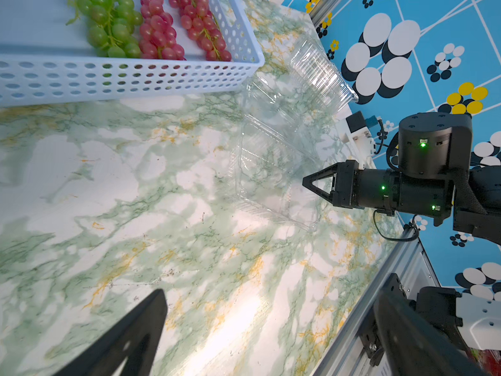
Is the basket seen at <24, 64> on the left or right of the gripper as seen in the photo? Left, no doubt.
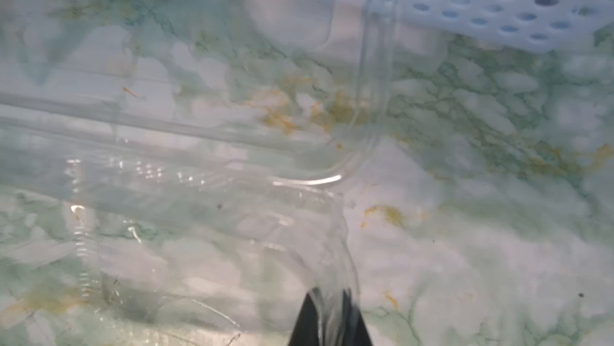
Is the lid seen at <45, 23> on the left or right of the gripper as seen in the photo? Left, no doubt.
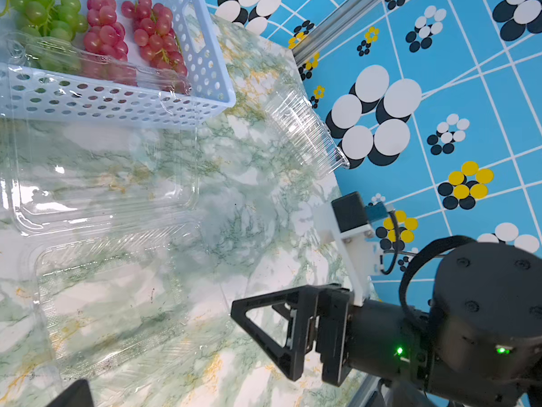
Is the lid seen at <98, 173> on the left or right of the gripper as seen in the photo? Left, no doubt.
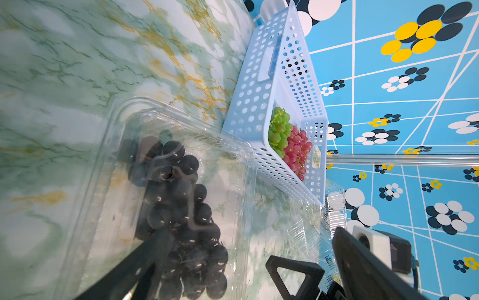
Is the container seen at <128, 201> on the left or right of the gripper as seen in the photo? Left, no doubt.
